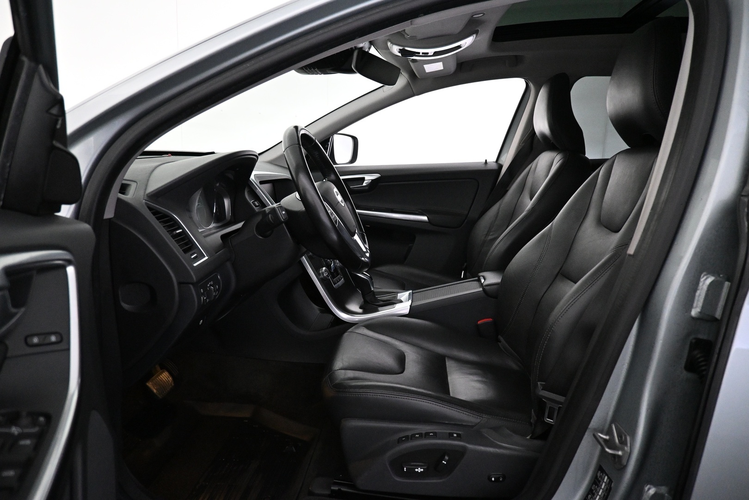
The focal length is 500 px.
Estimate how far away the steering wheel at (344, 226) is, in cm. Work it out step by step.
Opposite edges: (292, 126), (372, 306)
Actual size ≈ 46.7 cm
Apparent size = √((372 - 292)² + (306 - 126)²) = 197 px
Distance from the camera = focal length × actual size / apparent size = 500 × 46.7 / 197 = 118.5 cm
